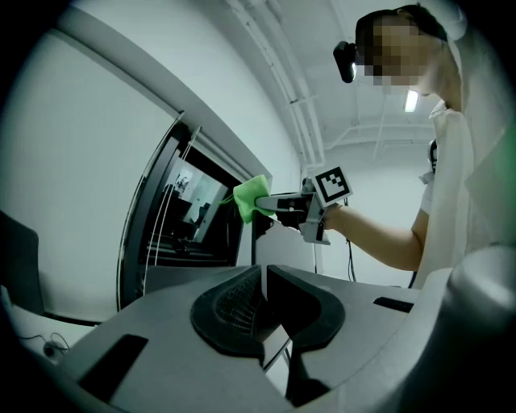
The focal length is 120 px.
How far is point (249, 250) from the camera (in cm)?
102.3
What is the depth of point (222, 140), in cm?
77.4
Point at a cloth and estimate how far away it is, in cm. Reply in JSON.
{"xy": [255, 188], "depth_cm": 27.0}
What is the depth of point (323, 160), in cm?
207.5
